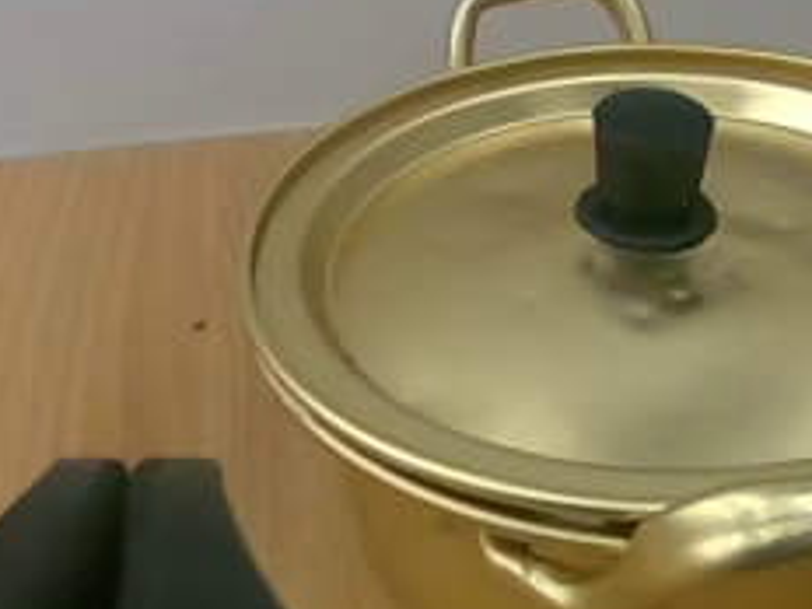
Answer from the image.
[request] Am I right that the round black knob is wider than 3.8 centimetres? Return a boolean.
[reply] false
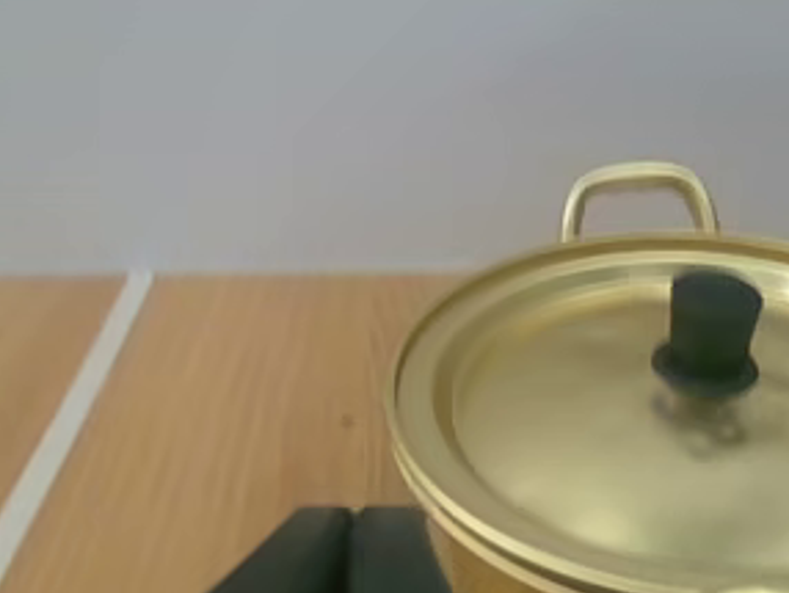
[request] Am I right that the black knob is wider than 1 centimetre? Return a boolean.
[reply] true
